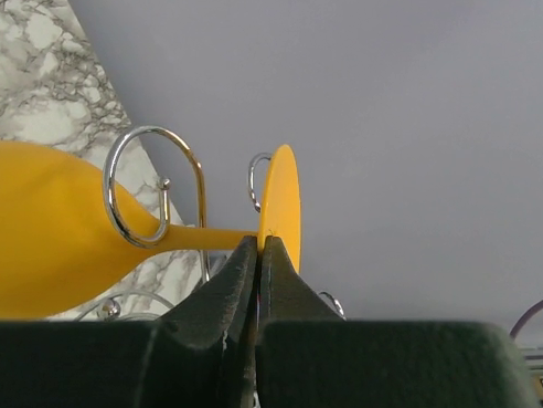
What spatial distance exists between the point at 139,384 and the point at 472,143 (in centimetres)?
61.2

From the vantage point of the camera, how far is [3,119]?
474 mm

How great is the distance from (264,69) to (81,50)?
10.02 inches

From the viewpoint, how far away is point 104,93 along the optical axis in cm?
61.9

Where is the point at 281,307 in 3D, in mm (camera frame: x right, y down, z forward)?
(2, 20, 85)

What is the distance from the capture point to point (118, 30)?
62.9 cm

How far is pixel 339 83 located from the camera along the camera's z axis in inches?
22.86

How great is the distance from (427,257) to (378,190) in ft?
0.469

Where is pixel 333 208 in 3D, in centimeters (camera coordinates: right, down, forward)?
(10.0, 0.7, 69.0)

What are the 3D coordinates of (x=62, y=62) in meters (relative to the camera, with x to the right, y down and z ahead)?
(-0.272, -0.184, 0.560)

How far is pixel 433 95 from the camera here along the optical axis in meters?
0.552

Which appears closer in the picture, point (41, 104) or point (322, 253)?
point (41, 104)

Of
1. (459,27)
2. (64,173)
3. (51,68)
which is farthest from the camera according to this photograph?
(51,68)

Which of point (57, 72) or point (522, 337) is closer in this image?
point (57, 72)

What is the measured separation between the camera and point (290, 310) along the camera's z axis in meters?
0.085

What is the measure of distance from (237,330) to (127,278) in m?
0.560

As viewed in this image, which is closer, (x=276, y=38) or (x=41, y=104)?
(x=41, y=104)

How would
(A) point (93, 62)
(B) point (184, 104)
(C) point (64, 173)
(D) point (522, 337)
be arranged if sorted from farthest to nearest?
(D) point (522, 337) > (B) point (184, 104) > (A) point (93, 62) > (C) point (64, 173)

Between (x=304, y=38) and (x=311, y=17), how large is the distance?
28 mm

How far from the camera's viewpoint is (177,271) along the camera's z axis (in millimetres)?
696

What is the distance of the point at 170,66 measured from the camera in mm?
639

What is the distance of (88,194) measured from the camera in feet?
0.505

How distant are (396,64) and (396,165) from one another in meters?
0.145
